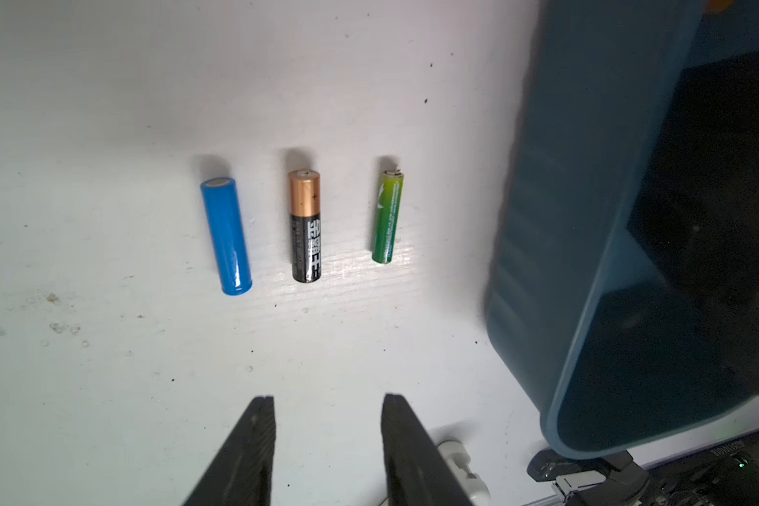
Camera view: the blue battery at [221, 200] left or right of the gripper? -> left
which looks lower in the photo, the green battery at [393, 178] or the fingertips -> the fingertips
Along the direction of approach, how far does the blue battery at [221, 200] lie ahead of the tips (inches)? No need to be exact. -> 2 in
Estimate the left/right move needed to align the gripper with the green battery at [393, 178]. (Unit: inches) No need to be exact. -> 1 in right
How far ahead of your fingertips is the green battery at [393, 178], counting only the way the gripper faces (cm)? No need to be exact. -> 8 cm
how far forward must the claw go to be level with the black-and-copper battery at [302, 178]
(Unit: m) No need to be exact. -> 0.07 m
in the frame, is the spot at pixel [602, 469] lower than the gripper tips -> yes
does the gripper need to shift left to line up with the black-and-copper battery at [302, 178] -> yes
